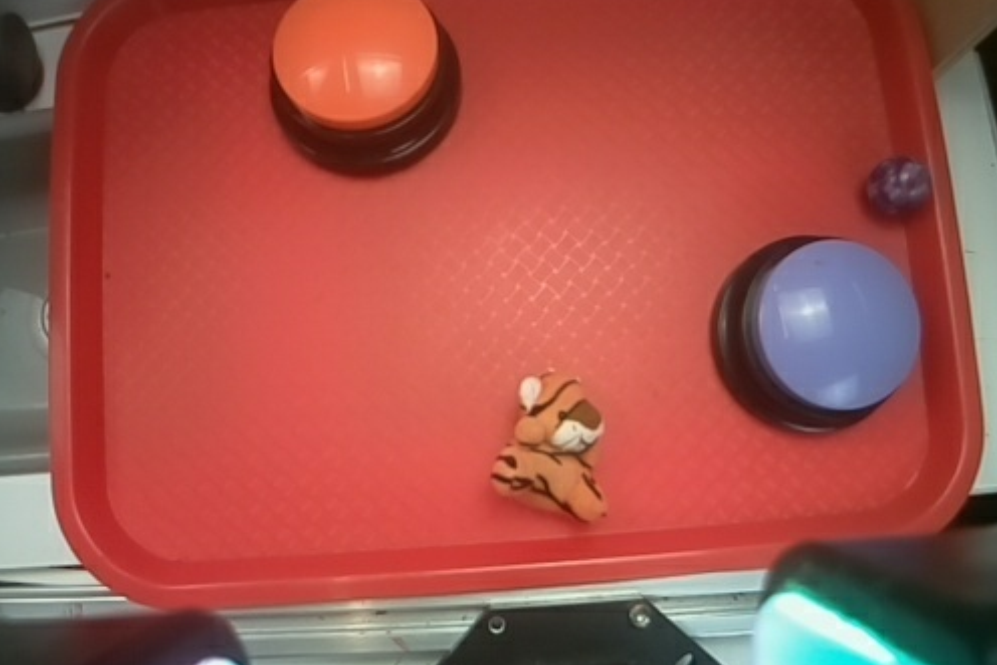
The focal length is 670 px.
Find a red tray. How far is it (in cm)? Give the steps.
Pixel: (127, 282)
Edges: (50, 292), (954, 229)
Size in the image = sqrt((954 - 50)^2 + (292 - 229)^2) = 906 px
Actual size: about 40.3 cm
Distance = focal length * actual size / size in the image = 670 * 40.3 / 906 = 29.8 cm
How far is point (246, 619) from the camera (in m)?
0.280
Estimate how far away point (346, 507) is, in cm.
28.5
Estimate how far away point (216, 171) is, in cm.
29.4
